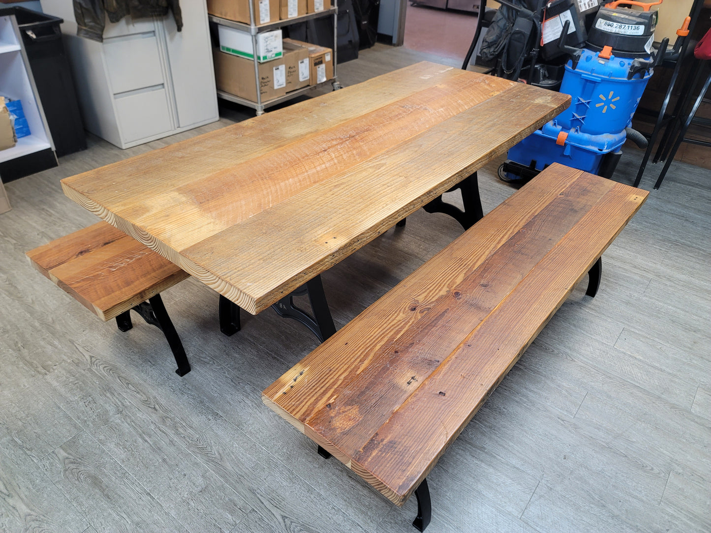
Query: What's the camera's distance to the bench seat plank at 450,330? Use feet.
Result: 7 ft
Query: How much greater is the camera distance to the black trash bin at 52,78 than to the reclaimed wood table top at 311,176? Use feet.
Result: 4 ft
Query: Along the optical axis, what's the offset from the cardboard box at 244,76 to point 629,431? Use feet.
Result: -5 ft
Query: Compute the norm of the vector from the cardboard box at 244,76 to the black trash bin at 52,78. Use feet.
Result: 3 ft
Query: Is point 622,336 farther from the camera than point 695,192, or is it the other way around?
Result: Point 695,192
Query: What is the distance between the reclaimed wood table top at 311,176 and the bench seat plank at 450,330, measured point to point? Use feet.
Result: 2 ft
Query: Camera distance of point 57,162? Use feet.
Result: 12 ft
